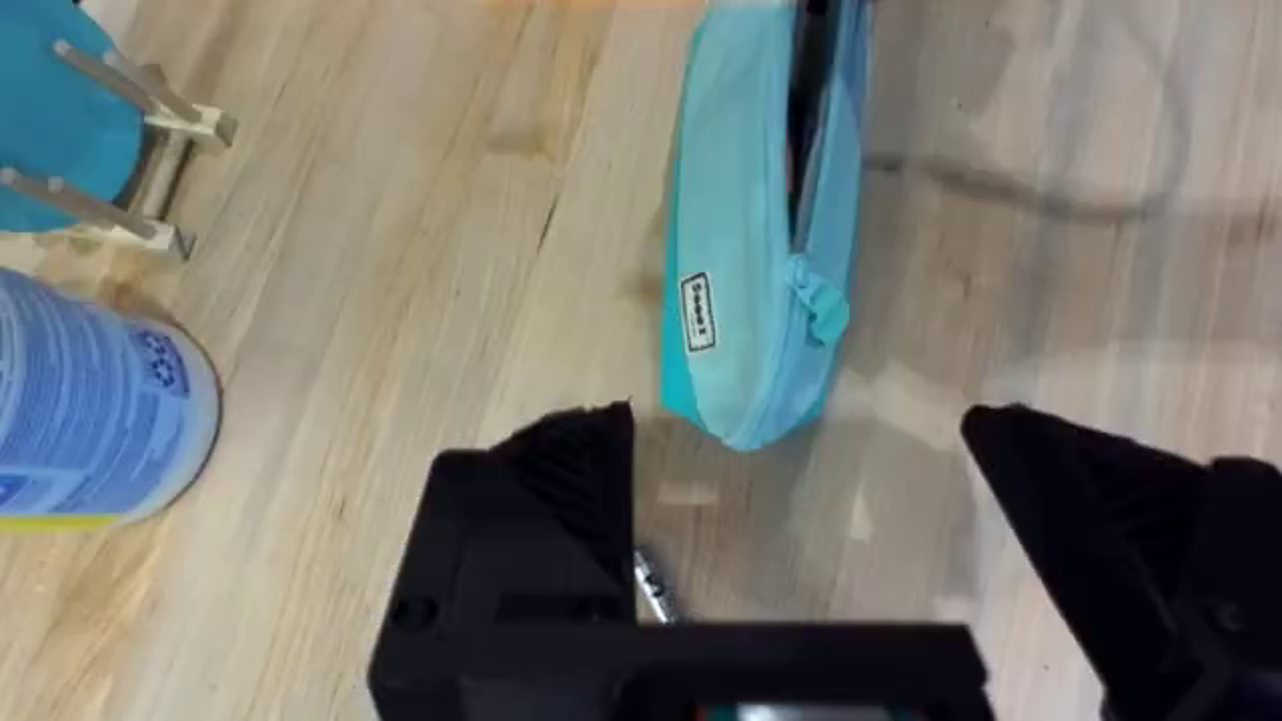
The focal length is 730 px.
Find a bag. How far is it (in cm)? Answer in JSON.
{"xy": [758, 261], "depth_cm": 27.5}
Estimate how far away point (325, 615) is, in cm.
35.2
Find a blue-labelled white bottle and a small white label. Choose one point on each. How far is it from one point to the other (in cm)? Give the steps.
Blue-labelled white bottle: pixel (109, 383), depth ~ 30.3 cm
Small white label: pixel (696, 287), depth ~ 31.4 cm
Gap across the image ~ 24.8 cm
Depth gap = 31.4 - 30.3 = 1.1 cm
Straight-line distance = sqrt(gap across the image**2 + depth gap**2) = sqrt(24.8**2 + 1.1**2) = 24.8 cm
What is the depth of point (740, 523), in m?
0.343
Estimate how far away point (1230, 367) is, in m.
0.338
